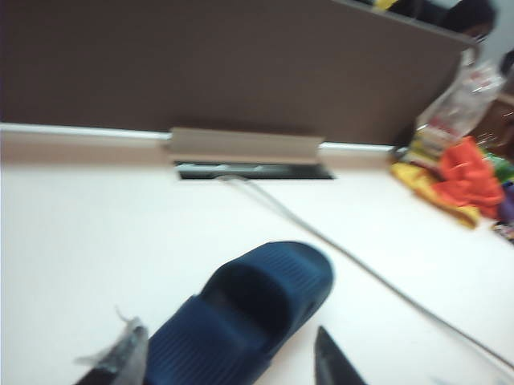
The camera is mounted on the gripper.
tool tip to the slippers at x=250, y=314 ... 30.6 cm
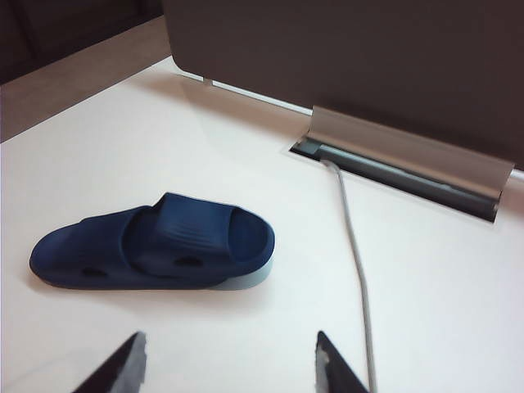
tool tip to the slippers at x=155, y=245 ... 37.4 cm
